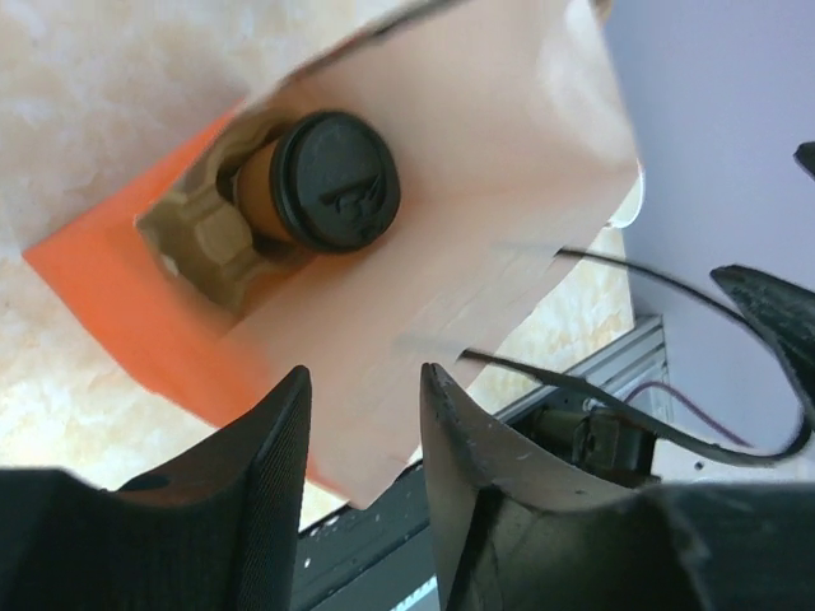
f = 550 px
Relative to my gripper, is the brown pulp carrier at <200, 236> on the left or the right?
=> left
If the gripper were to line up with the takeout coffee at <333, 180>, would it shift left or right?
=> left
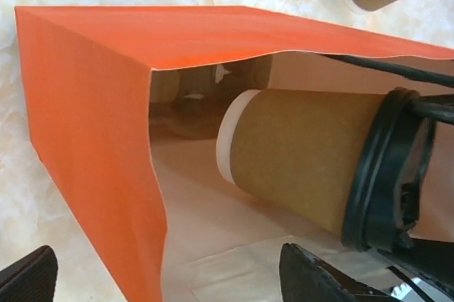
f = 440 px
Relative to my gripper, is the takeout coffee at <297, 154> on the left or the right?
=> right
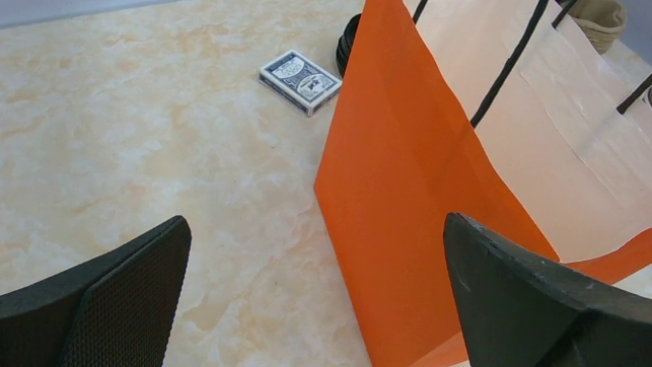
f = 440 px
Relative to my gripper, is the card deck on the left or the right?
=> left
